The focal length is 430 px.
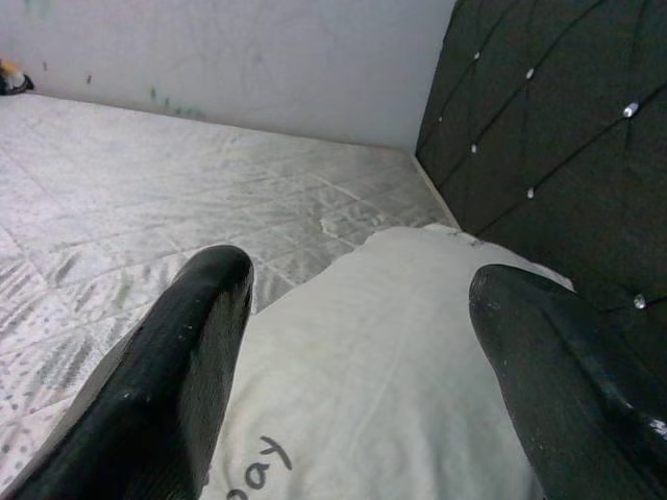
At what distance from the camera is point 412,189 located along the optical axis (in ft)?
3.67

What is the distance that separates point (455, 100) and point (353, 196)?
36.5 centimetres

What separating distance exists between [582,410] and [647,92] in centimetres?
60.9

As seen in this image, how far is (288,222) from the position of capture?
2.848 ft

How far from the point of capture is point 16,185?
80.3 centimetres

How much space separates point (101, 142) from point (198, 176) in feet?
0.93

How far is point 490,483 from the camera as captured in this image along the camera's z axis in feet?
0.99

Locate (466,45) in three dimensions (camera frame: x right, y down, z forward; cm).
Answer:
(32.1, -49.9, 104.3)

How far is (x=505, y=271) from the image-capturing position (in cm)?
9.5

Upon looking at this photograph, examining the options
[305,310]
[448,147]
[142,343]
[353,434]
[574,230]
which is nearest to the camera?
[142,343]

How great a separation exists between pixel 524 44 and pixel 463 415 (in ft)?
2.40

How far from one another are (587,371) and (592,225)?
1.993 ft

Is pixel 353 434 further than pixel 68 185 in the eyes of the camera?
No

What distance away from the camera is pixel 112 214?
77.7 cm

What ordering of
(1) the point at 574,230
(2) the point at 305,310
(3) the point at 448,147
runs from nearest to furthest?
(2) the point at 305,310
(1) the point at 574,230
(3) the point at 448,147

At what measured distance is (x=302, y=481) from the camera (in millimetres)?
282

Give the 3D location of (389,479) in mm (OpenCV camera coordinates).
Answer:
(36, 156, 285)

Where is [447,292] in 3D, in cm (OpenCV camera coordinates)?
(11.8, 4.7, 45.1)

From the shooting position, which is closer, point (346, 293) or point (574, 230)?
point (346, 293)

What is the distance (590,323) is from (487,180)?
0.87m

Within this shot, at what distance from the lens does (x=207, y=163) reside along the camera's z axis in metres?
1.05

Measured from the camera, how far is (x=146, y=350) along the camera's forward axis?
6.3 cm
